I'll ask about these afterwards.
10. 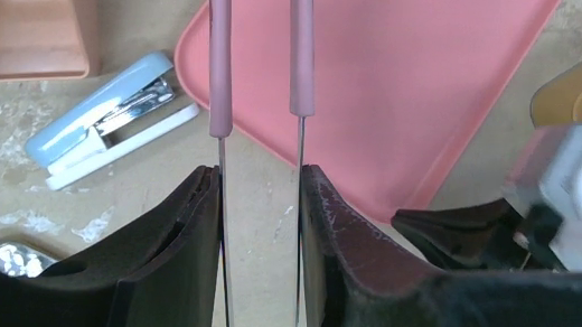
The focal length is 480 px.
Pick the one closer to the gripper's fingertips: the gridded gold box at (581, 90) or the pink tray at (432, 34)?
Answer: pink tray
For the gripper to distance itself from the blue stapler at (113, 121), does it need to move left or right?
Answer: right
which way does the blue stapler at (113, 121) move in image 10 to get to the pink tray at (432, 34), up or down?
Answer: up
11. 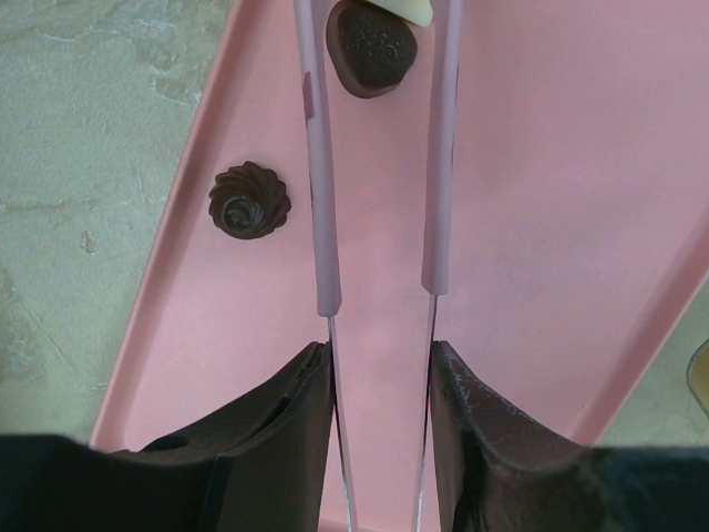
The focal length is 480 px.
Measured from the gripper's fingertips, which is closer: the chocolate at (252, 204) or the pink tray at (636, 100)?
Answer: chocolate
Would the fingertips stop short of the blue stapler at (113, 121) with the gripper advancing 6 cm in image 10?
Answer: yes
